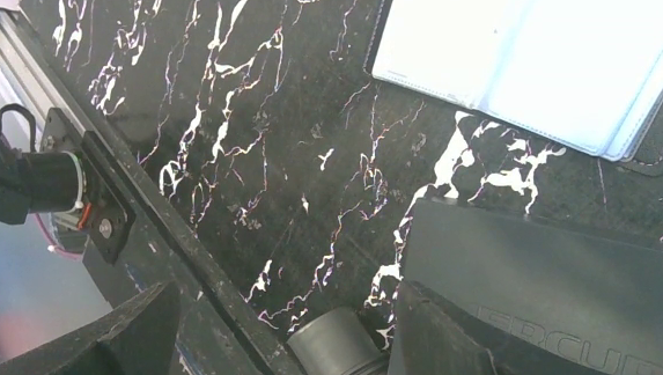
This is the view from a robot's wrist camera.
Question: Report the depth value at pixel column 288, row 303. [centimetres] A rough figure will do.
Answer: Roughly 35 centimetres.

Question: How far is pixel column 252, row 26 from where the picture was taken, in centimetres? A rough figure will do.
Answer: I'd estimate 36 centimetres.

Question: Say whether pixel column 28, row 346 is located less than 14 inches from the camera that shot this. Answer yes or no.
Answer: No.

